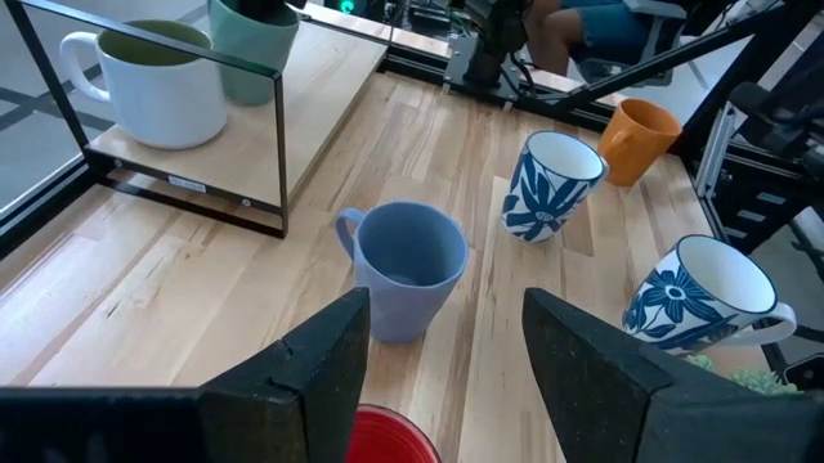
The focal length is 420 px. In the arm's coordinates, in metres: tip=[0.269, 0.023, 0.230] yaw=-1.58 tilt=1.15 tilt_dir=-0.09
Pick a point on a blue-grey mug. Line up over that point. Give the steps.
Blue-grey mug: at (410, 269)
Where the gripper would land: below the picture
Gap right in the picture ≈ 0.022 m
Gap up in the picture ≈ 0.193 m
Picture right, in the arm's axes = (cos(yaw), sin(yaw)) = (cos(-1.58), sin(-1.58)) = (-0.009, -1.000)
Picture up, in the arm's axes = (-sin(yaw), cos(yaw)) = (1.000, -0.009)
Move = gap right * picture right + gap up * picture up = 0.022 * (-0.009, -1.000) + 0.193 * (1.000, -0.009) = (0.193, -0.024) m
New position = tip + move = (0.269, 0.023) + (0.193, -0.024) = (0.462, -0.001) m
Distance to move = sqrt(0.193^2 + (-0.024)^2) = 0.194 m
Lined up before moving (within 0.02 m)? 0.194 >= 0.02, so no
